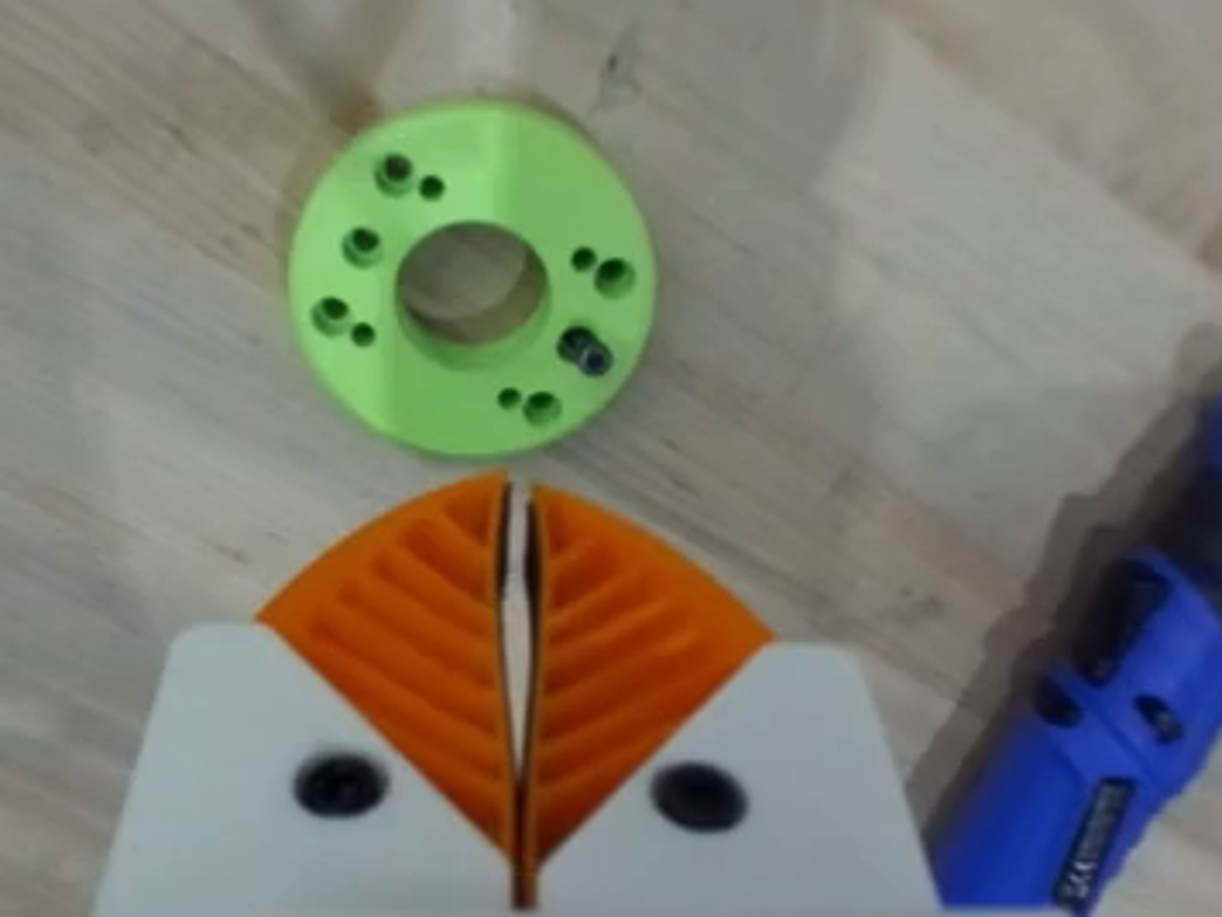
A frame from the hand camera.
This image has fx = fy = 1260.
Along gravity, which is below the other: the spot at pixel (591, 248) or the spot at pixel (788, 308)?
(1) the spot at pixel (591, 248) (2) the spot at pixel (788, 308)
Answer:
2
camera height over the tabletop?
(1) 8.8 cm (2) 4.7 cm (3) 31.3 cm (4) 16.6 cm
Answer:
3
